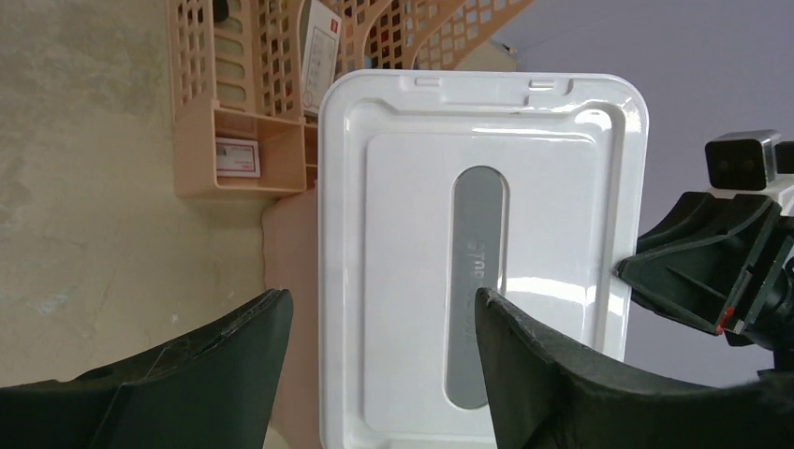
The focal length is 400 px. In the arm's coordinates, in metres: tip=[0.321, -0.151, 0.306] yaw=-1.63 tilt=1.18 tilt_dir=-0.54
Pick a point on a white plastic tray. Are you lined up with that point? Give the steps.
White plastic tray: pixel (483, 164)
Where the gripper would land if it went straight down: (137, 285)
Gap right in the picture ≈ 0.113 m
Gap up in the picture ≈ 0.080 m
Picture right, in the arm's axes = (cos(yaw), sin(yaw)) = (cos(-1.63), sin(-1.63)) = (-0.059, -0.998)
Picture up, in the arm's axes = (-sin(yaw), cos(yaw)) = (0.998, -0.059)
Move = gap right × picture right + gap up × picture up = 0.113 × (-0.059, -0.998) + 0.080 × (0.998, -0.059) = (0.073, -0.117) m
New position = tip + move = (0.321, -0.151) + (0.073, -0.117) = (0.394, -0.268) m
Length of the move = √(0.073² + (-0.117)²) = 0.138 m
Lined up (within 0.02 m)? 0.138 ≥ 0.02, so no
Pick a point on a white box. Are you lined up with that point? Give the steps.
White box: pixel (235, 152)
Where the gripper would land if it went straight down: (137, 285)
Gap right in the picture ≈ 0.068 m
Gap up in the picture ≈ 0.129 m
Picture right, in the arm's axes = (cos(yaw), sin(yaw)) = (cos(-1.63), sin(-1.63)) = (-0.059, -0.998)
Picture up, in the arm's axes = (-sin(yaw), cos(yaw)) = (0.998, -0.059)
Move = gap right × picture right + gap up × picture up = 0.068 × (-0.059, -0.998) + 0.129 × (0.998, -0.059) = (0.125, -0.075) m
New position = tip + move = (0.321, -0.151) + (0.125, -0.075) = (0.446, -0.226) m
Length of the move = √(0.125² + (-0.075)²) = 0.146 m
Lined up (within 0.02 m)? 0.146 ≥ 0.02, so no
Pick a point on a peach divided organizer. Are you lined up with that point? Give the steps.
Peach divided organizer: pixel (235, 56)
Where the gripper would land if it went straight down: (137, 285)
Gap right in the picture ≈ 0.066 m
Gap up in the picture ≈ 0.232 m
Picture right, in the arm's axes = (cos(yaw), sin(yaw)) = (cos(-1.63), sin(-1.63)) = (-0.059, -0.998)
Picture up, in the arm's axes = (-sin(yaw), cos(yaw)) = (0.998, -0.059)
Move = gap right × picture right + gap up × picture up = 0.066 × (-0.059, -0.998) + 0.232 × (0.998, -0.059) = (0.228, -0.080) m
New position = tip + move = (0.321, -0.151) + (0.228, -0.080) = (0.549, -0.231) m
Length of the move = √(0.228² + (-0.080)²) = 0.242 m
Lined up (within 0.02 m)? 0.242 ≥ 0.02, so no
